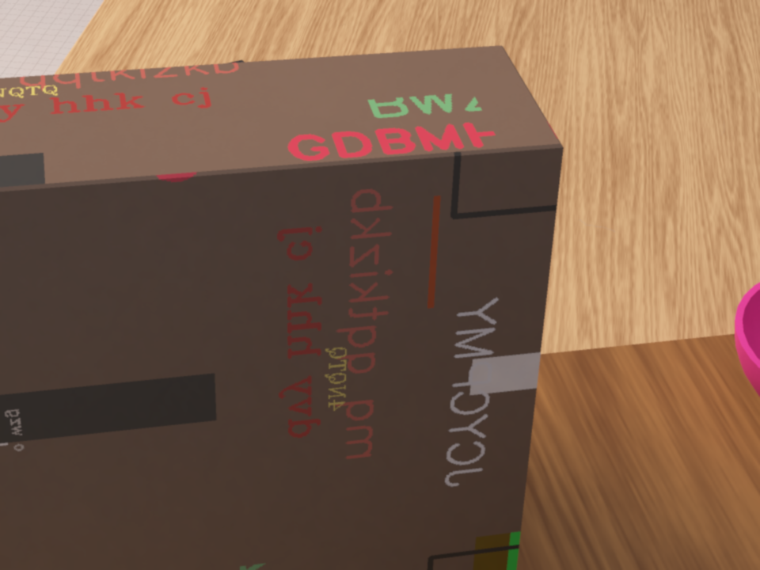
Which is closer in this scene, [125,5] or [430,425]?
[430,425]

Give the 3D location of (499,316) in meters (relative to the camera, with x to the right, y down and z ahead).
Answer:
(0.034, 0.009, 0.438)

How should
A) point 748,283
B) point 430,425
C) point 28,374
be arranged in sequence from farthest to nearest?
point 748,283 → point 430,425 → point 28,374

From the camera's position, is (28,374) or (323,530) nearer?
(28,374)

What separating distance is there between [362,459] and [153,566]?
71 mm

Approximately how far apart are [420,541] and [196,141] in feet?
0.50

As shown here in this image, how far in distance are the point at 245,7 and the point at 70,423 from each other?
0.56m

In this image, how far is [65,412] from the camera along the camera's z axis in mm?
426

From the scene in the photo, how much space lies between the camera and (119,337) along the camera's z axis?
0.41 metres

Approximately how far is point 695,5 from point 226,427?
2.047 ft

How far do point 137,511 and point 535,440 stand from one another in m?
0.22

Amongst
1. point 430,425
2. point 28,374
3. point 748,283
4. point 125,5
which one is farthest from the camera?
point 125,5

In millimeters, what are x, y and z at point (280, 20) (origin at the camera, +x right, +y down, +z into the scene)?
(-60, -160, 938)

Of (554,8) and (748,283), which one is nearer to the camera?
(748,283)

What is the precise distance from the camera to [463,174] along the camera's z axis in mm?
408

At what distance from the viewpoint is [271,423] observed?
1.453 feet

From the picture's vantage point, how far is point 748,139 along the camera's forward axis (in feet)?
2.74

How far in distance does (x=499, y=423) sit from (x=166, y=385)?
0.331ft

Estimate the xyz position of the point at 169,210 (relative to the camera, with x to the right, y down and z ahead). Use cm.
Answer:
(-5.4, -1.9, 39.6)

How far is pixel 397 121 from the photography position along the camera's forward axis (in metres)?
0.42

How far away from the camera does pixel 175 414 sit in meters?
0.43

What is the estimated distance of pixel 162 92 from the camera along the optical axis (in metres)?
0.43

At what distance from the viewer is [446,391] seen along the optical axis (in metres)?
0.45
